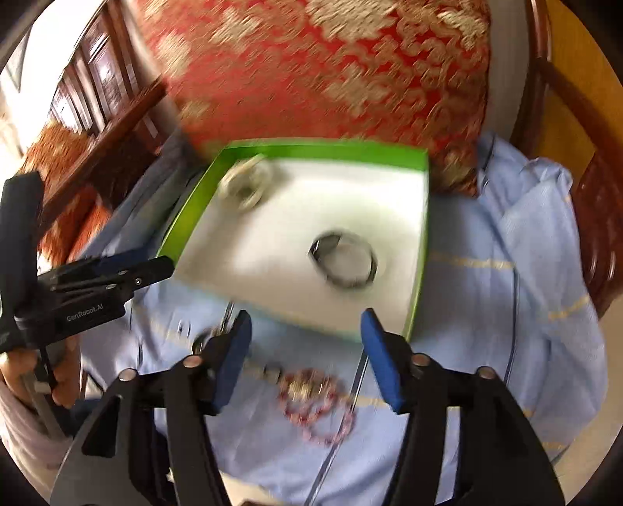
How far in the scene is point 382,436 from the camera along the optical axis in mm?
161

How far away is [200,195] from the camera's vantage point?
28.5 centimetres

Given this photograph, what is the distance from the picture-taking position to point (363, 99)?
187 mm

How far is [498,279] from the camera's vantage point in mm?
195

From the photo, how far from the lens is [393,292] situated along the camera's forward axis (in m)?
0.227

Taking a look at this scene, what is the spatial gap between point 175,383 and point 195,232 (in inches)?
10.30

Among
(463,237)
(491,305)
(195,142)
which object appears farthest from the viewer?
(195,142)

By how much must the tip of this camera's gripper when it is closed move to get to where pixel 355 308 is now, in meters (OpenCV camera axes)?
(0.045, 0.018, 0.100)

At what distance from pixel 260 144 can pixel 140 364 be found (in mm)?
338

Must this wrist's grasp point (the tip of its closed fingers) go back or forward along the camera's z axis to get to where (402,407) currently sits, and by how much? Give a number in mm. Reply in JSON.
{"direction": "back", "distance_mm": 70}

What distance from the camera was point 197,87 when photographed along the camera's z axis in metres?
0.222

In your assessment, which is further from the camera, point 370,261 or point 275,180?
point 275,180

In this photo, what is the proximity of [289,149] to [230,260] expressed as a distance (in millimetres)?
158

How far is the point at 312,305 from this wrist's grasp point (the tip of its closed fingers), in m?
0.112

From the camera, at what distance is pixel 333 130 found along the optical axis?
233 millimetres

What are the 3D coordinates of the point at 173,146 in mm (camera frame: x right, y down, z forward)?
(-260, -205, 372)

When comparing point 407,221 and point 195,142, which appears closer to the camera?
point 407,221

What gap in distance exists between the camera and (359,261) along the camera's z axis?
252mm

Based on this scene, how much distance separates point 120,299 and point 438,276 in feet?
0.898

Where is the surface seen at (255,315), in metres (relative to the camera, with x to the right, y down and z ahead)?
(-0.058, 0.068, 0.251)

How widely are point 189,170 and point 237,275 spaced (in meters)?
0.263

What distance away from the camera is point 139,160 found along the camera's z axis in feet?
1.013

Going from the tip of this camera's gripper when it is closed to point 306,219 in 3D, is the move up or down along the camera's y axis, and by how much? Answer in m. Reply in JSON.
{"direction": "up", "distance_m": 0.078}

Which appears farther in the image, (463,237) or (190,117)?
(190,117)

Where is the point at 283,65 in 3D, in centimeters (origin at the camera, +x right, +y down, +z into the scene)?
(-2.5, -18.1, 17.8)

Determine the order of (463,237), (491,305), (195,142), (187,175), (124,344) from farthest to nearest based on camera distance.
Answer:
(187,175) > (195,142) > (124,344) > (463,237) > (491,305)

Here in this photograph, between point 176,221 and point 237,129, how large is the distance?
5.53 inches
